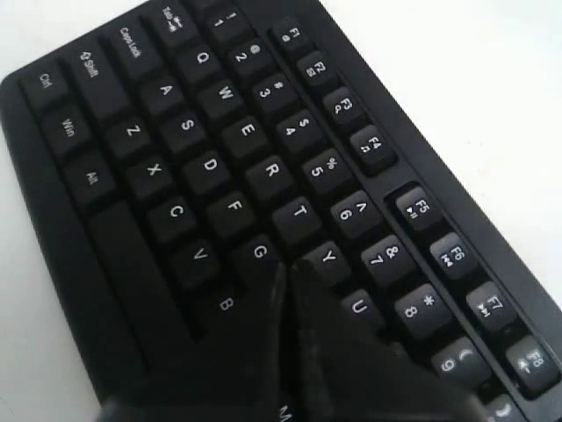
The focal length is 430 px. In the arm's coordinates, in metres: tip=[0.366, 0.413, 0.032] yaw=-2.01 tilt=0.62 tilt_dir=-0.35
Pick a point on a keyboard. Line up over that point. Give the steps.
Keyboard: at (211, 167)
Going straight down, the gripper lands at: (288, 313)
Error right in the image ≈ -0.030 m
Error up in the image ≈ 0.052 m
Image right, in the arm's axes = (cos(yaw), sin(yaw)) = (cos(-2.01), sin(-2.01)) = (-0.425, -0.905)
Image up, in the arm's axes = (-sin(yaw), cos(yaw)) = (0.905, -0.425)
Move = error right × image right + error up × image up = -0.030 × (-0.425, -0.905) + 0.052 × (0.905, -0.425) = (0.060, 0.005) m
Target = tip + move = (0.366, 0.413) + (0.060, 0.005) = (0.426, 0.418) m
Length of the move = √(0.060² + 0.005²) = 0.060 m
Lined up already (within 0.02 m)? 0.060 ≥ 0.02, so no
